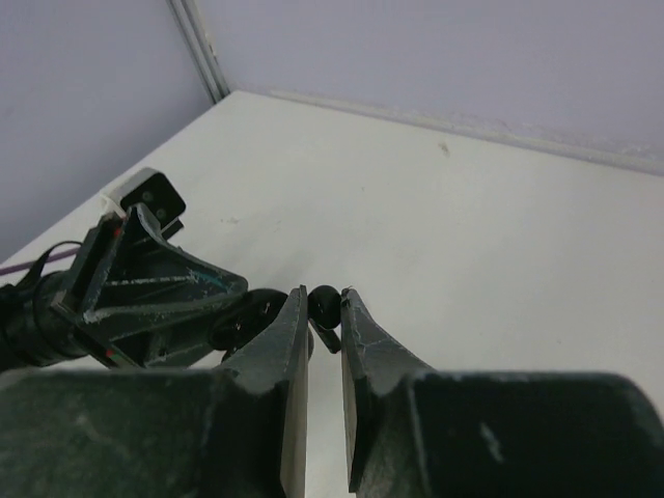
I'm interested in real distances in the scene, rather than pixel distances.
Let me check the distance from the spot at pixel (380, 234) to the spot at pixel (301, 252).
3.6in.

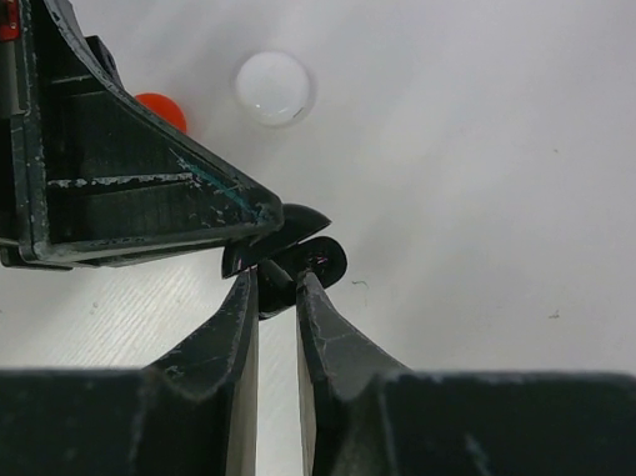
Let me check the distance from the spot at pixel (555, 161) to the spot at pixel (9, 45).
12.3in.

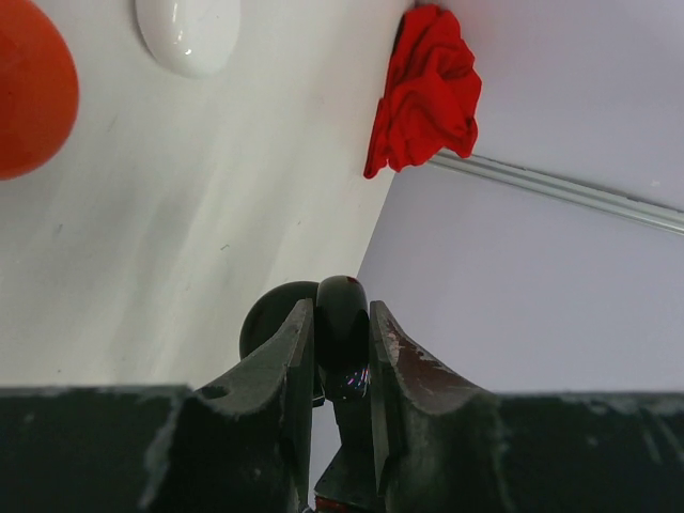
Let me check the distance from the spot at pixel (94, 128) to the spot at pixel (508, 324).
29.3in.

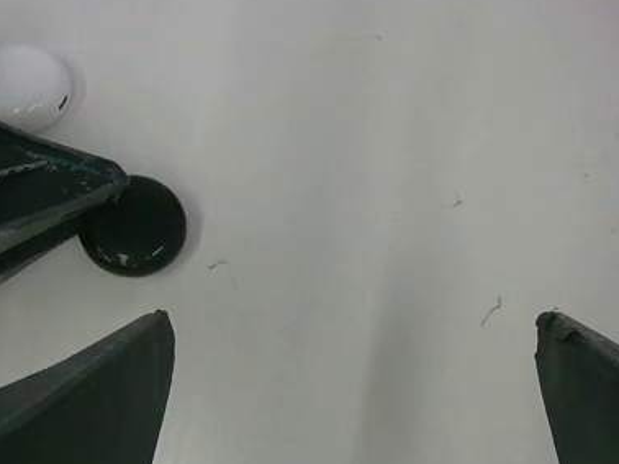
Let me check the distance from the spot at pixel (249, 53) to the spot at pixel (523, 122).
6.1in.

